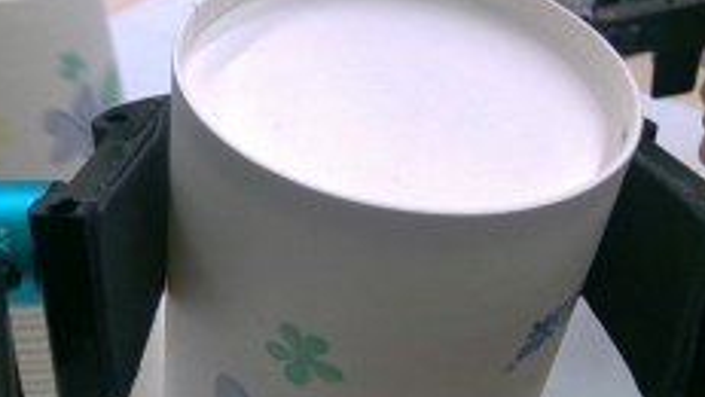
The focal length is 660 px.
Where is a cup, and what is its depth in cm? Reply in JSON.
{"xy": [392, 230], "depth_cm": 6.7}
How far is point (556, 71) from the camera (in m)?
0.093
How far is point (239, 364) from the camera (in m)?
0.085
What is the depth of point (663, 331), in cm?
8.1
